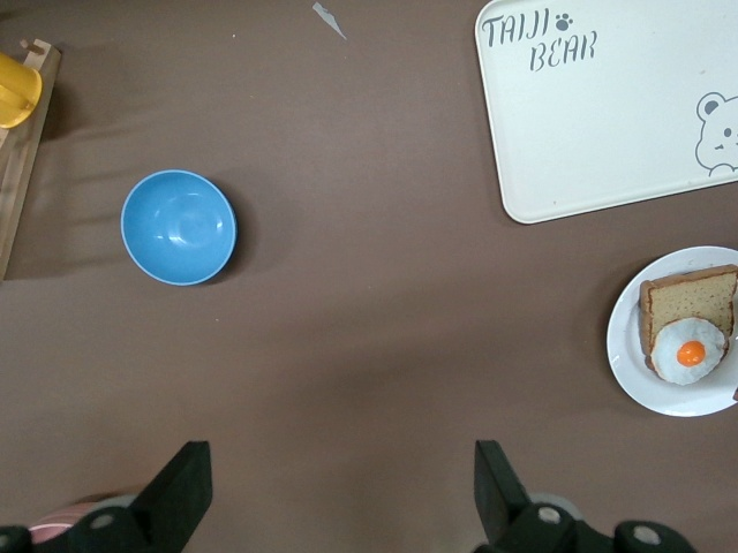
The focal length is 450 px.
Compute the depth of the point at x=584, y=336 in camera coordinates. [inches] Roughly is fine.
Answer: approximately 23 in
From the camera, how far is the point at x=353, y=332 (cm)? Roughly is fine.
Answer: approximately 59 cm
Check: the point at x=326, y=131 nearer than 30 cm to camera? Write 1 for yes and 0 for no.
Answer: 0
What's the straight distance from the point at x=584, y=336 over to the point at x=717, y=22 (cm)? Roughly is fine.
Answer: approximately 40 cm
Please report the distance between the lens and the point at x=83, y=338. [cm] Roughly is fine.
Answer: approximately 59 cm
